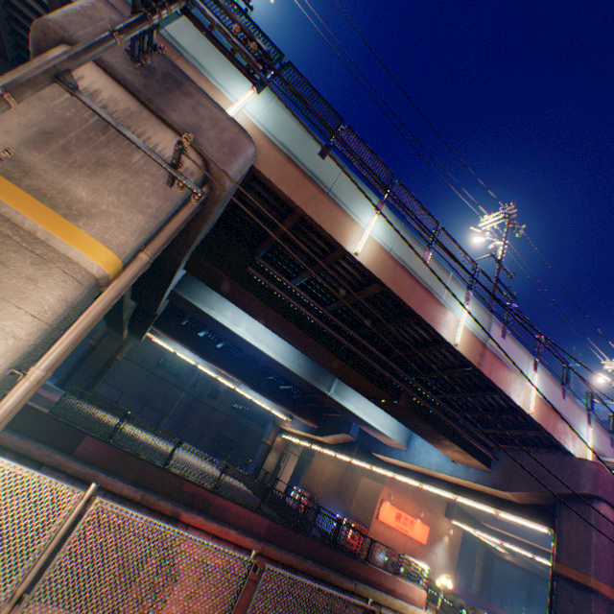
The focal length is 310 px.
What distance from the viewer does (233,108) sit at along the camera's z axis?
314 inches

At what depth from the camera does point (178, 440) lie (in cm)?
1359

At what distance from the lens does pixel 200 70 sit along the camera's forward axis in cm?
786

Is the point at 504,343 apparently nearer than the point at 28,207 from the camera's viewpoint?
No

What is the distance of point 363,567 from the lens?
16797 millimetres

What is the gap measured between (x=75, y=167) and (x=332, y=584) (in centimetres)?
2010

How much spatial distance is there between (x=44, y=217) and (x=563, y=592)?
2010cm

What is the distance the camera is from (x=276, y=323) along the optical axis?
1248cm

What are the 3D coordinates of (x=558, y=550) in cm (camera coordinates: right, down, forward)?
(1030, 995, 1255)

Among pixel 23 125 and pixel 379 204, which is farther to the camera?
pixel 379 204

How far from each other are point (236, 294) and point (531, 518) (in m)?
17.2

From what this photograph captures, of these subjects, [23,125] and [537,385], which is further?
[537,385]

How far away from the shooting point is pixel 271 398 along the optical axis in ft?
93.4

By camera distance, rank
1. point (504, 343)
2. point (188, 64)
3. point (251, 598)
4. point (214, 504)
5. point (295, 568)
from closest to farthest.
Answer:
1. point (251, 598)
2. point (188, 64)
3. point (504, 343)
4. point (214, 504)
5. point (295, 568)

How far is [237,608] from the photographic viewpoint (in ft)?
43.5

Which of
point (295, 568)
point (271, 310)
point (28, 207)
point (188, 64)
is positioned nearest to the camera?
point (28, 207)

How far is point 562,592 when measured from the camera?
39.0 ft

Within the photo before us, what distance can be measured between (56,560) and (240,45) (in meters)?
7.66

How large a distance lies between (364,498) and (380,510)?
76.3 inches

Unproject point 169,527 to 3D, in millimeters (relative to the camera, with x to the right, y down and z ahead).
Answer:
(-1651, 2640, 3682)

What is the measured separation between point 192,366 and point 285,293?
3789 centimetres

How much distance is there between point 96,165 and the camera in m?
5.53

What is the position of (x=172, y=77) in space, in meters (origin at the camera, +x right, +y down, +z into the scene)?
(-2.86, -4.88, 6.52)
